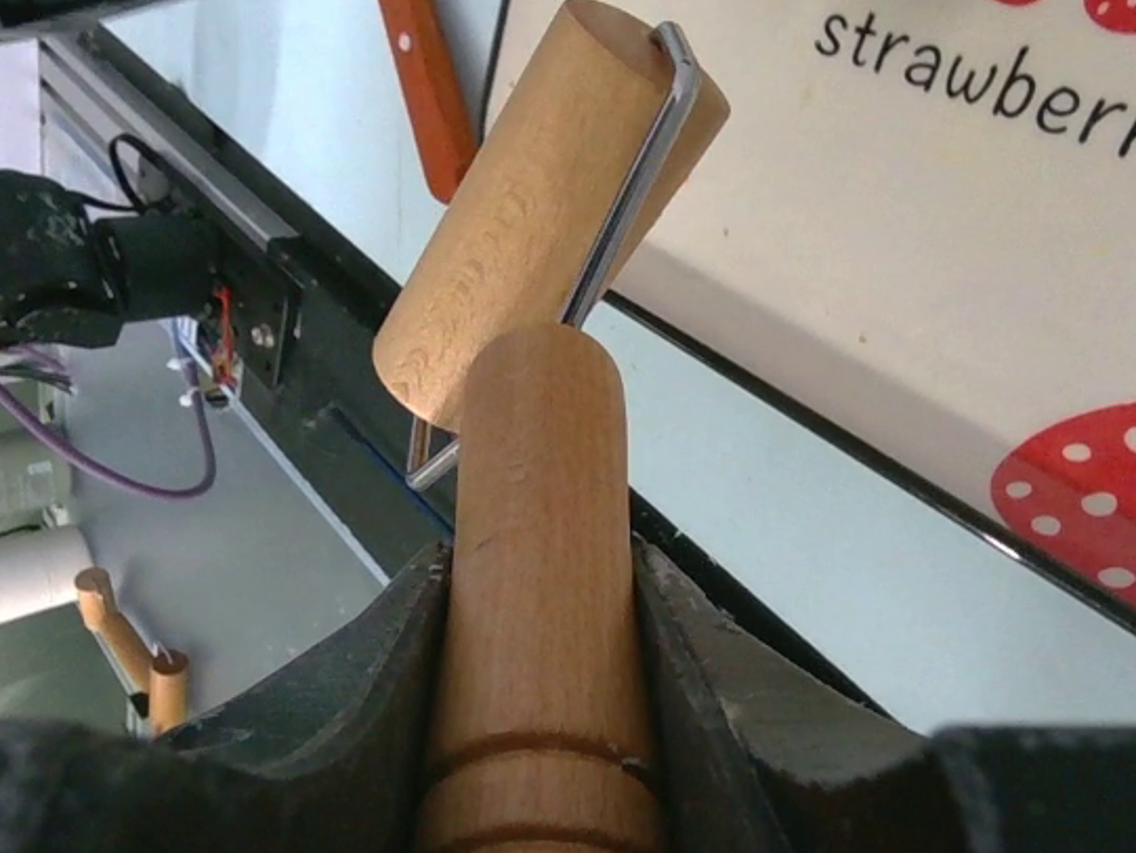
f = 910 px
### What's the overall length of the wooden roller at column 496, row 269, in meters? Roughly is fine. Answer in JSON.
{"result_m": 0.10}

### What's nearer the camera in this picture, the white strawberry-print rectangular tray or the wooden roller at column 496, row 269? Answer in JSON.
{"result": "wooden roller"}

